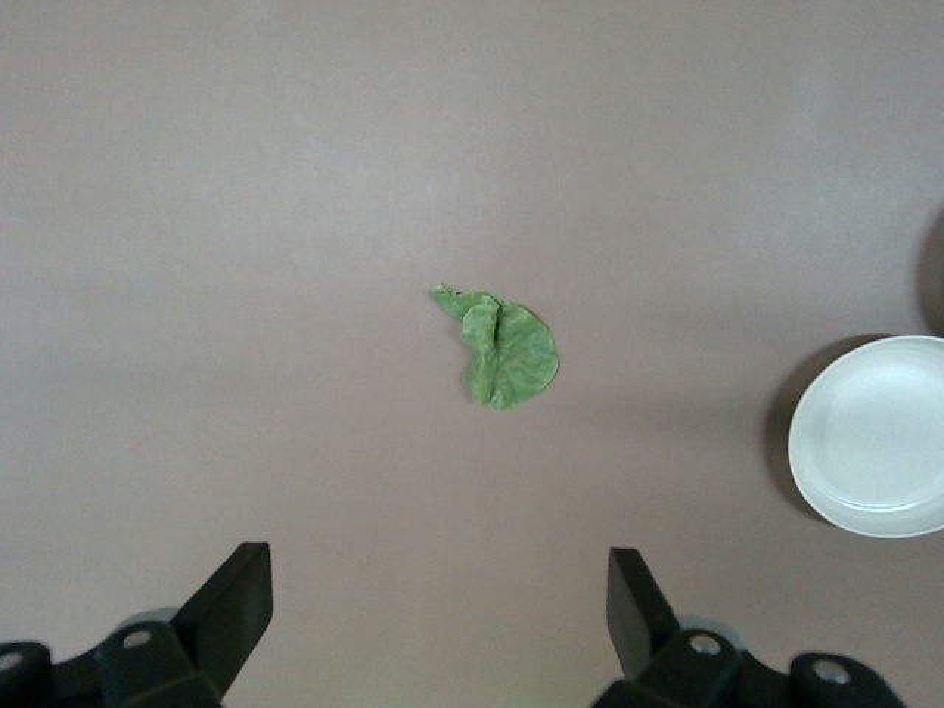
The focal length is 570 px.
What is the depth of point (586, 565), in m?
0.616
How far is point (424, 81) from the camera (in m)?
0.540
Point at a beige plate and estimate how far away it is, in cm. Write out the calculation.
Pixel: (873, 435)
Edges: (865, 344), (865, 536)
Span in the image = 536 − 344 = 192 px
Actual span ≈ 18.9 cm
Distance from the camera = focal length × actual span / span in the image = 570 × 18.9 / 192 = 56.1 cm
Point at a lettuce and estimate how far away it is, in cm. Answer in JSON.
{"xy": [506, 351], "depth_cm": 57.4}
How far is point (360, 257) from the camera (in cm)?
57.9
